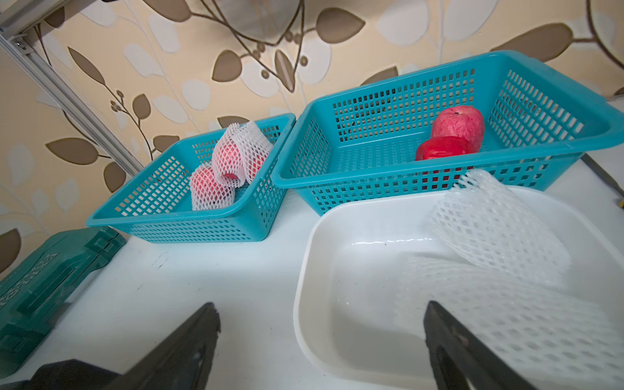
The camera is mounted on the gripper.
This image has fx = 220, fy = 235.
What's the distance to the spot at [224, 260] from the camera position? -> 35.9 cm
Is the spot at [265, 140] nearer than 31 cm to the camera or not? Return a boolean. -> False
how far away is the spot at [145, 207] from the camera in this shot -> 47.1 cm
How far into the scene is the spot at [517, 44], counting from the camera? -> 35.3 cm
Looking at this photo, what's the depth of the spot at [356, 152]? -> 45.8 cm
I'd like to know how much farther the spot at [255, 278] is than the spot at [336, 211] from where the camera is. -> 4.4 cm
